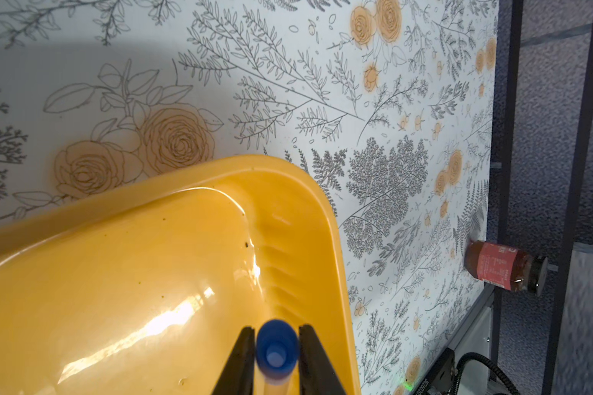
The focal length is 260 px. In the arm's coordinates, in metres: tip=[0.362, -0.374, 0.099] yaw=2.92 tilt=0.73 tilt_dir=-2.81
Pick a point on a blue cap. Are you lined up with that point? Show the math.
Blue cap: pixel (275, 350)
Spot straight below the gripper: (199, 270)
Offset right in the picture ~ -0.007 m, ignoring height (the point only appears right of the landing spot because of the viewpoint)
Offset up in the picture ~ 0.005 m, ignoring height (the point only appears below the landing spot because of the viewpoint)
Picture right, in the arm's axes = (cos(yaw), sin(yaw)) = (cos(2.92), sin(2.92)) = (-0.976, 0.220)
Picture up, in the arm's axes = (-sin(yaw), cos(yaw)) = (-0.220, -0.976)
Move = offset right * picture right + offset up * picture up = -0.007 * (-0.976, 0.220) + 0.005 * (-0.220, -0.976) = (0.006, -0.006) m
Goal = tip + move = (0.362, -0.374) + (0.006, -0.006) = (0.368, -0.380) m
Distance to move = sqrt(0.006**2 + (-0.006)**2) = 0.008 m
Lined up (within 0.02 m)? 0.008 < 0.02, so yes
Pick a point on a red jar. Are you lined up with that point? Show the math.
Red jar: pixel (499, 266)
Spot straight below the gripper: (199, 270)
Offset right in the picture ~ 0.424 m
Offset up in the picture ~ -0.083 m
Picture right, in the arm's axes = (cos(yaw), sin(yaw)) = (cos(2.92), sin(2.92)) = (-0.976, 0.220)
Picture up, in the arm's axes = (-sin(yaw), cos(yaw)) = (-0.220, -0.976)
Move = offset right * picture right + offset up * picture up = 0.424 * (-0.976, 0.220) + (-0.083) * (-0.220, -0.976) = (-0.396, 0.174) m
Goal = tip + move = (0.362, -0.374) + (-0.396, 0.174) = (-0.034, -0.200) m
Distance to move = sqrt((-0.396)**2 + 0.174**2) = 0.433 m
Lined up (within 0.02 m)? 0.433 >= 0.02, so no
